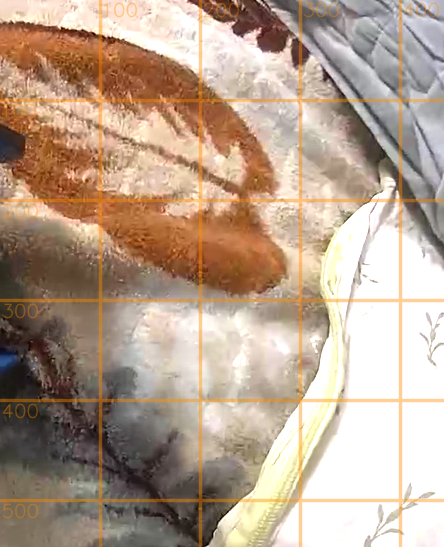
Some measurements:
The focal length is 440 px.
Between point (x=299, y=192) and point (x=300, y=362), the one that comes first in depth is point (x=300, y=362).
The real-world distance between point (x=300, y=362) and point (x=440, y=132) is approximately 12 centimetres.
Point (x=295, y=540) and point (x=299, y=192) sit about 15 centimetres from each other.
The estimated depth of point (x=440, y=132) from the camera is 17 centimetres.
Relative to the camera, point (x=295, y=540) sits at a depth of 10 centimetres.
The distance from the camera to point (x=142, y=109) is 17 centimetres.
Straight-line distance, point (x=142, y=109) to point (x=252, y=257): 7 centimetres.
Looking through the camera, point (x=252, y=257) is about 17 centimetres away.
